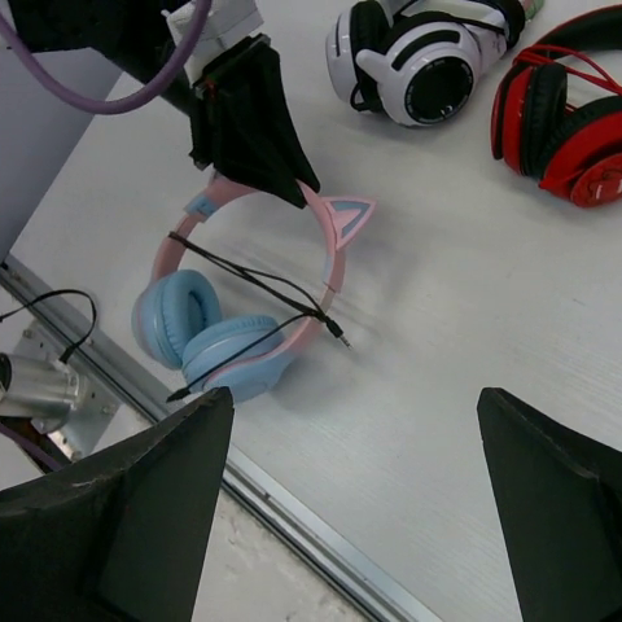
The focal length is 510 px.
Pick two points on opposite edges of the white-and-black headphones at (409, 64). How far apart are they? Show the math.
Actual size ≈ 15.6 cm
Edges: (328, 64), (495, 64)
Size in the image = 495 - 328 = 167 px
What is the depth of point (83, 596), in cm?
6.9
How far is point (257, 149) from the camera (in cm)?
40.5
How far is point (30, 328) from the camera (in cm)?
63.4
